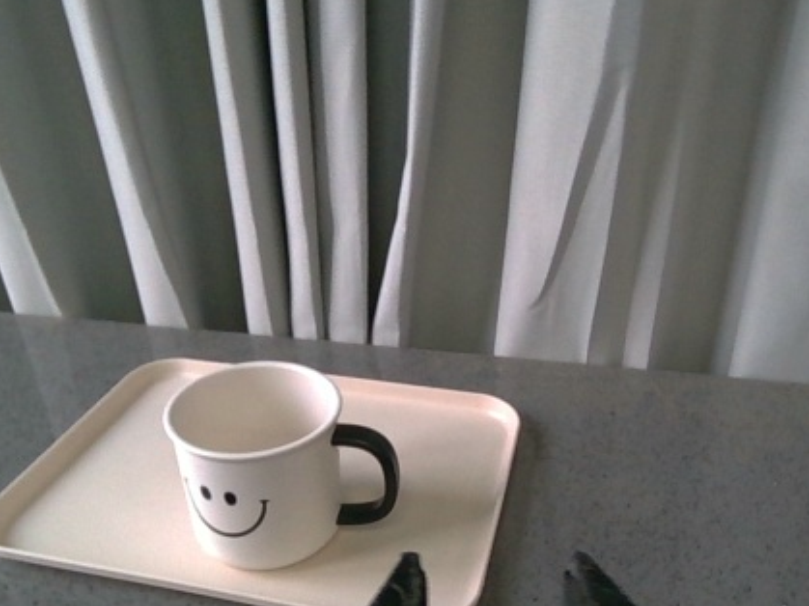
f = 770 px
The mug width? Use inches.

4.0

